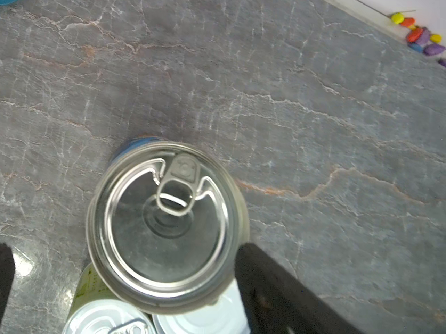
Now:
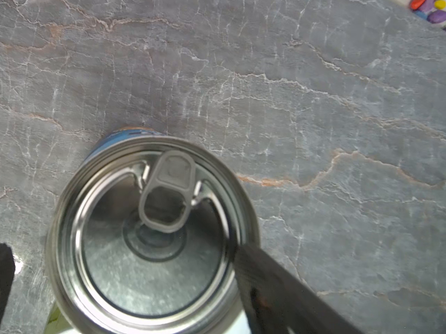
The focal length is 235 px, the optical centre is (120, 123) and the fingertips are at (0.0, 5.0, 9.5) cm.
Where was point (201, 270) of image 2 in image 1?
[203, 248]
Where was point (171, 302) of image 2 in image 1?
[178, 271]
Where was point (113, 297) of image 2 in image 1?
[134, 262]
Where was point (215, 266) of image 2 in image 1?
[213, 245]
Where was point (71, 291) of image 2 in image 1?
[103, 255]
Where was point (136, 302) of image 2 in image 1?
[151, 268]
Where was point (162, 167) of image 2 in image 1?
[175, 166]
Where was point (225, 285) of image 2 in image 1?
[221, 260]
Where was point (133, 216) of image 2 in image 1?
[151, 202]
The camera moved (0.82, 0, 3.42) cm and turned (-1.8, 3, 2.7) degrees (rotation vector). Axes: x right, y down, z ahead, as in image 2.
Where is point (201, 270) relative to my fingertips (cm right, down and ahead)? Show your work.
Match in image 1: (203, 248)
Lens distortion: small
Corrected for the turn = (203, 248) rotated by (1.8, -3, -2.7) degrees = (194, 233)
Parallax in y = 233 - 270 = -37 px
Pixels from centre = 233 - 123 = 110 px
Depth = (focal length · move down - pixels from centre · move ahead) / parallax = (235 · 0 - 110 · 3.42) / (-37) = (0 - 376.2) / (-37) = -376.2 / (-37) = 10.2 cm
Right of the camera ≈ 3.5 cm
Down from the camera ≈ 6.0 cm
From the fingertips = (right, down, depth) - fingertips = (3.5, 6.0, 10.2) - (0.0, 5.0, 9.5) = (3.5, 1.0, 0.7) cm
Would closing now pinch that exact spot? maybe
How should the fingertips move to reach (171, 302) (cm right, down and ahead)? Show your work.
Match in image 1: (178, 271)
Lens distortion: small
Corrected for the turn = (178, 271) rotated by (1.8, -3, -2.7) degrees = (171, 257)
Parallax in y = 257 - 302 = -45 px
Pixels from centre = 257 - 123 = 134 px
Depth = (focal length · move down - pixels from centre · move ahead) / parallax = (235 · 0 - 134 · 3.42) / (-45) = (0 - 458.28) / (-45) = -458.28 / (-45) = 10.2 cm
Right of the camera ≈ 2.2 cm
Down from the camera ≈ 7.3 cm
From the fingertips = (right, down, depth) - fingertips = (2.2, 7.3, 10.2) - (0.0, 5.0, 9.5) = (2.2, 2.3, 0.7) cm
Would closing now pinch that exact spot? no
